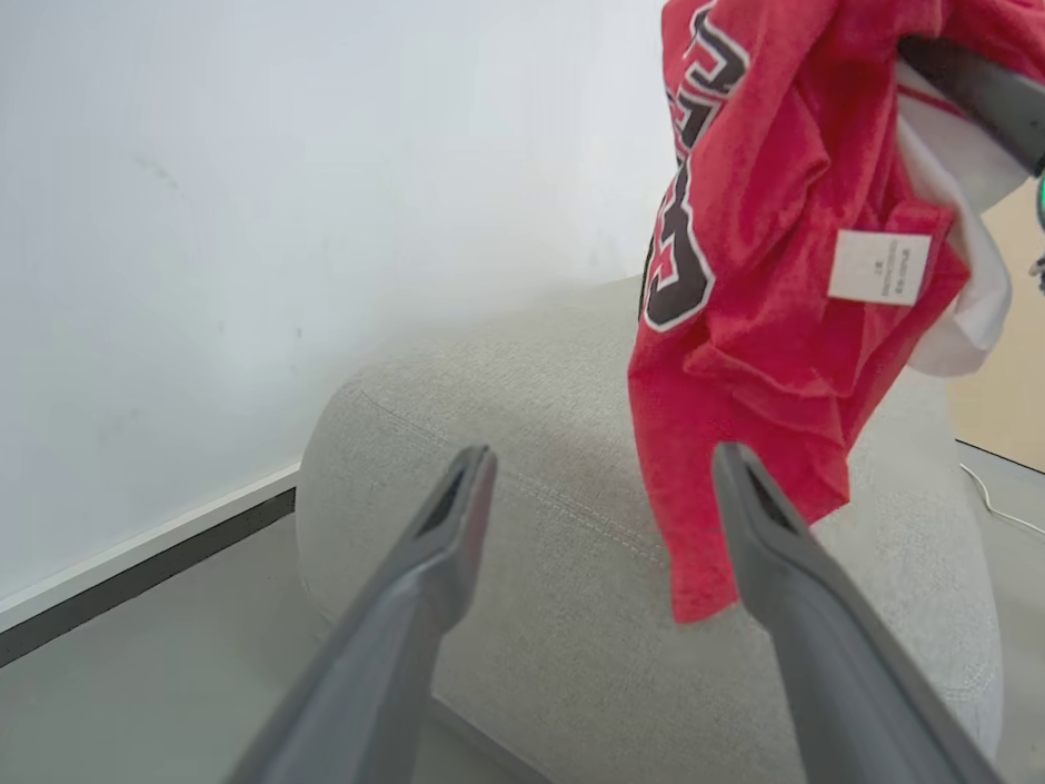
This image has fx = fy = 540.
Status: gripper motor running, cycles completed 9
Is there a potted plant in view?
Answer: No, there isn't.
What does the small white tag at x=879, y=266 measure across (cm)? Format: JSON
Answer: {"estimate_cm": 3.3}
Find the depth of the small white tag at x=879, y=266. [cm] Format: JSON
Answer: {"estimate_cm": 19.5}
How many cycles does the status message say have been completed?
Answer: 9 cycles
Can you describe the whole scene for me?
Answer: A red cloth with dark, white-outlined lettering hangs in front of a rounded, light grey upholstered piece of furniture. Behind it is a pale wall with a dark strip along its base, and the floor is grey. Two grey gripper fingers reach in from the bottom of the view.
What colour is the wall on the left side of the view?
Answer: White
